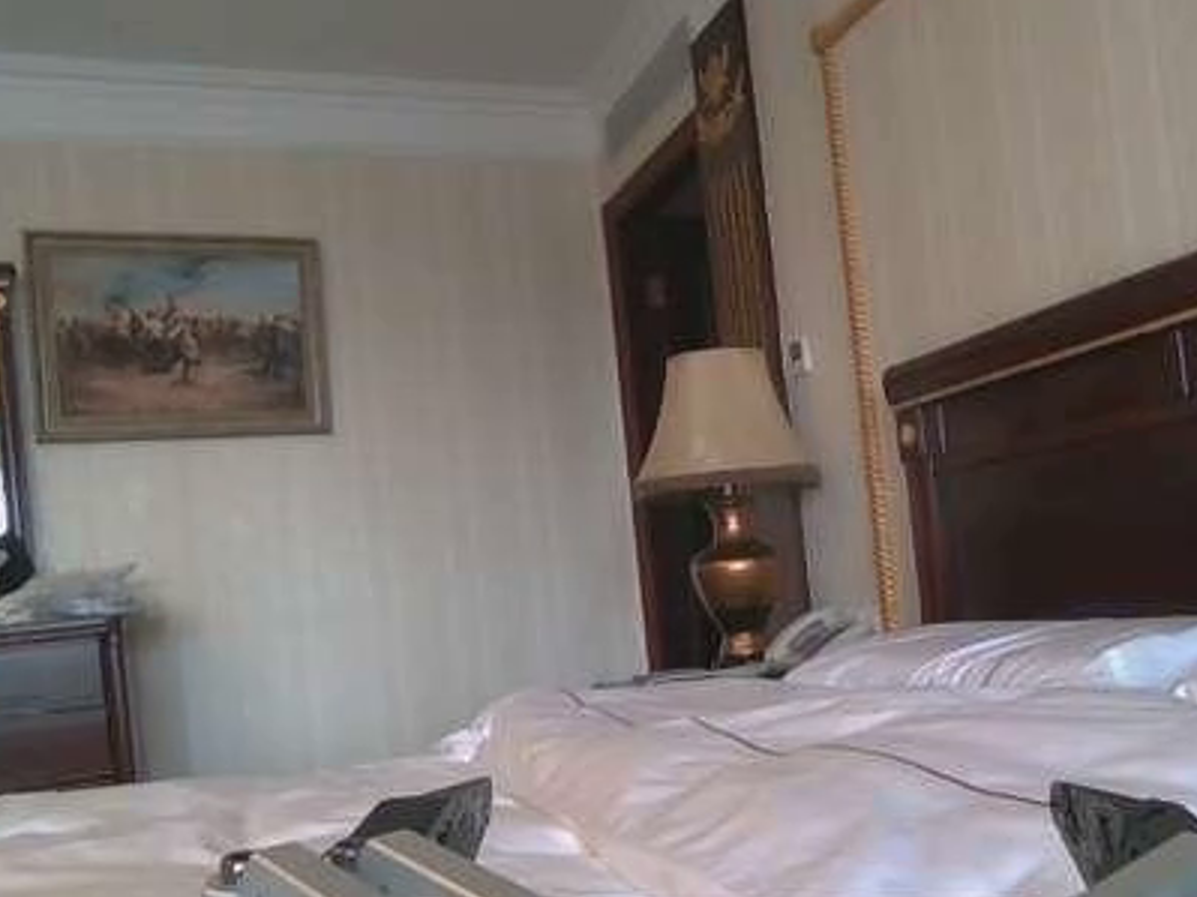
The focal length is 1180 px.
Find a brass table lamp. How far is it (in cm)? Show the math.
Position in the image: (724, 436)
Endpoints: (671, 357), (776, 596)
Span in the image = sqrt((776 - 671)**2 + (596 - 357)**2) = 261 px
Physical span ~ 61.2 cm
Distance = focal length * physical span / span in the image = 1180 * 61.2 / 261 = 276.7 cm
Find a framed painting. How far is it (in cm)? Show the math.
Position in the image: (172, 337)
Endpoints: (178, 238), (178, 436)
Span in the image = 436 - 238 = 198 px
Physical span ~ 60.3 cm
Distance = focal length * physical span / span in the image = 1180 * 60.3 / 198 = 359.4 cm
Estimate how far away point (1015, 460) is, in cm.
206.7
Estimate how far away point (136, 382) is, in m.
3.461
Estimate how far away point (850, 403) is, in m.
2.666
